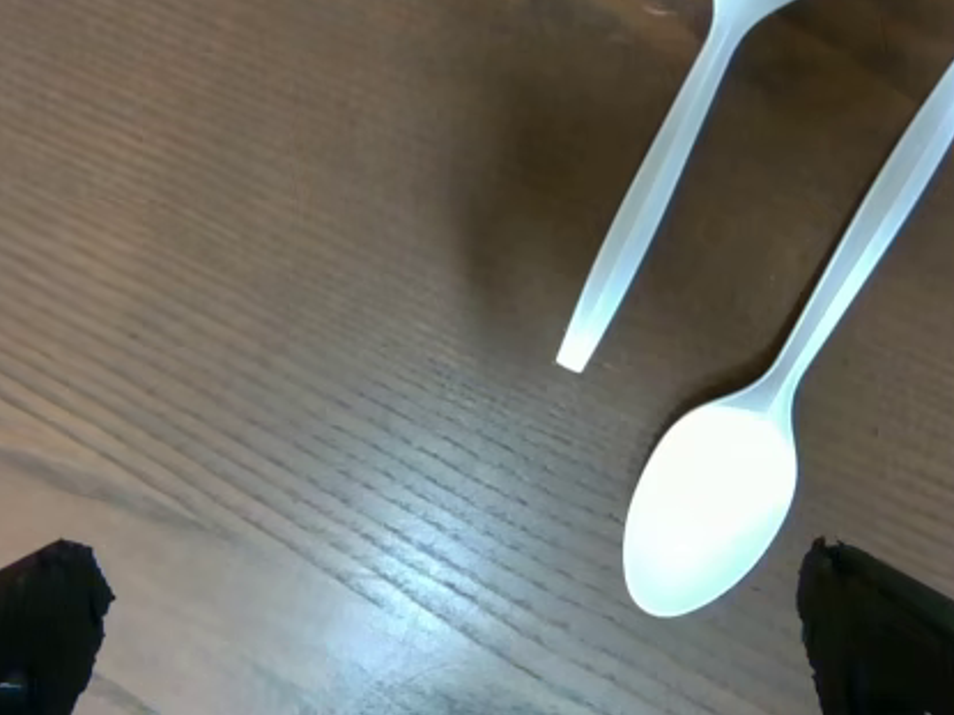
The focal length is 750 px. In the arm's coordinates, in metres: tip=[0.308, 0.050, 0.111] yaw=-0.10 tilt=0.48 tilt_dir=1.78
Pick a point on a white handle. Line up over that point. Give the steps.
White handle: at (904, 178)
Where the gripper would land: (506, 438)
Offset right in the image ≈ 0.105 m
Offset up in the image ≈ 0.072 m
Image right, in the arm's axes = (cos(yaw), sin(yaw)) = (cos(-0.10), sin(-0.10)) = (0.995, -0.100)
Image up, in the arm's axes = (-sin(yaw), cos(yaw)) = (0.100, 0.995)
Move = offset right · image right + offset up · image up = 0.105 · (0.995, -0.100) + 0.072 · (0.100, 0.995) = (0.112, 0.061) m
Target = tip + move = (0.308, 0.050) + (0.112, 0.061) = (0.420, 0.111) m
Length of the move = √(0.112² + 0.061²) = 0.128 m
Lined up already (within 0.02 m)? 0.128 ≥ 0.02, so no
